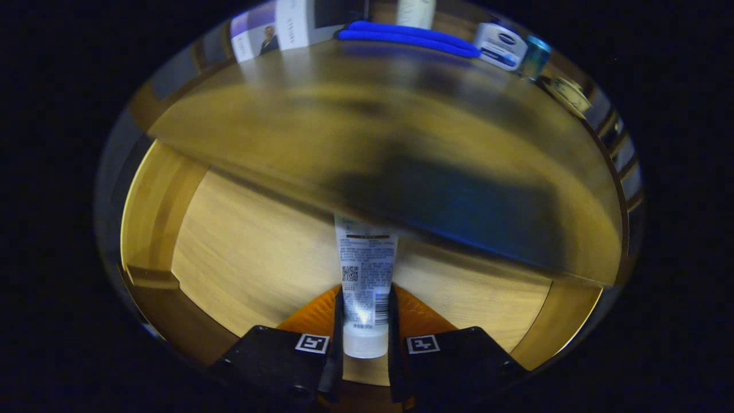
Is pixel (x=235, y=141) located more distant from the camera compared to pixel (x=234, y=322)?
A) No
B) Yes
B)
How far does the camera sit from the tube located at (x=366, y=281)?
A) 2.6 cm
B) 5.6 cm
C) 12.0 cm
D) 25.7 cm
C)
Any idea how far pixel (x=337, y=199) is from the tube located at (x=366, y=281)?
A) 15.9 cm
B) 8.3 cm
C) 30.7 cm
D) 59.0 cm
B)
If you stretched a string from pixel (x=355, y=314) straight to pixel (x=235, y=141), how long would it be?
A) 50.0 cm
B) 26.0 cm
B)
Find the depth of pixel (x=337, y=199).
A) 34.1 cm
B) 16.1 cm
B)
